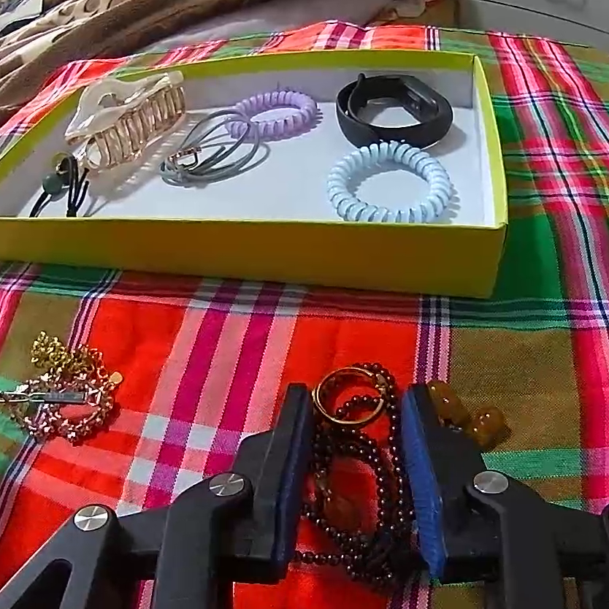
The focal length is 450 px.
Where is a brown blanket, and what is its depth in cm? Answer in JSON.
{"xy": [123, 11], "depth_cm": 47.8}
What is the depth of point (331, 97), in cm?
25.4
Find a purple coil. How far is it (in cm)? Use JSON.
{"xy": [301, 106], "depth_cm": 24.7}
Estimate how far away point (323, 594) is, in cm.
9.7
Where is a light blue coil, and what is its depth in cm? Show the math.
Position in the image: (366, 159)
Endpoints: (327, 182), (450, 182)
Size in pixels = 450 - 327 = 123 px
True size: about 5.2 cm
Distance = focal length * true size / size in pixels = 450 * 5.2 / 123 = 19.0 cm
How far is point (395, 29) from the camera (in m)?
0.32
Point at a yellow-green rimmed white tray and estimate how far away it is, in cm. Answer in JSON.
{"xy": [269, 222], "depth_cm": 14.0}
